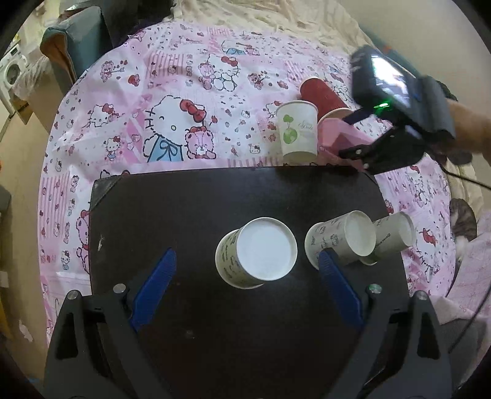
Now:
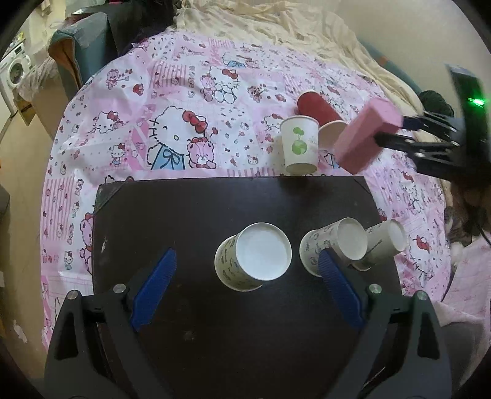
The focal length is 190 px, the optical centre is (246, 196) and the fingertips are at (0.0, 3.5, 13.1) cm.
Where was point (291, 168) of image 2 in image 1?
[290, 157]
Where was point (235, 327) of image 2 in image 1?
[237, 326]
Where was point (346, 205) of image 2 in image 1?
[353, 197]
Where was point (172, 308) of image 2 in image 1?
[172, 307]
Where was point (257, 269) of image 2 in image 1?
[258, 269]
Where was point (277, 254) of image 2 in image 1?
[280, 250]
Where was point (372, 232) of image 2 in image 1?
[380, 225]
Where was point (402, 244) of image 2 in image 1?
[410, 238]
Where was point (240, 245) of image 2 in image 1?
[242, 241]
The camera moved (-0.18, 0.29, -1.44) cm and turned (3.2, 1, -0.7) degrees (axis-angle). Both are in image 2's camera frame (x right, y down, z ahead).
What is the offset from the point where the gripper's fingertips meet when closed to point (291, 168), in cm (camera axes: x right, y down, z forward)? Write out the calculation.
Same point in image 1: (290, 157)
Lens distortion: small
Without the rotation = (290, 157) rotated by (-3.2, -1, 0.7) degrees = (287, 169)
Disparity in x = 287 - 291 = -4 px, too small to triangulate
Estimated depth ~ 29.2 cm
Right of the camera ~ 7.1 cm
Down from the camera ~ -4.4 cm
From the fingertips = (right, down, depth) - fingertips = (7.1, -4.4, 29.2) - (0.0, 3.5, 13.1) = (7.1, -7.9, 16.1) cm
Between the fingers? no
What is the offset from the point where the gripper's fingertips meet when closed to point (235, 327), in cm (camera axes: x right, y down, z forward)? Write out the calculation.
Same point in image 1: (237, 326)
Lens distortion: large, but it mostly cancels out here
Without the rotation = (237, 326) rotated by (-3.2, -1, 0.7) degrees = (232, 342)
Disparity in y = 342 - 327 = 15 px
Pixels from centre = 342 - 196 = 146 px
Depth = (focal length * move down - pixels from centre * move ahead) / disparity = (190 * 0.29 - 146 * (-1.44)) / 15 = (55.1 - (-210.24)) / 15 = 265.34 / 15 = 17.7 cm
Right of the camera ~ -1.3 cm
Down from the camera ~ 14.8 cm
From the fingertips = (right, down, depth) - fingertips = (-1.3, 14.8, 17.7) - (0.0, 3.5, 13.1) = (-1.3, 11.3, 4.6) cm
Between the fingers? no
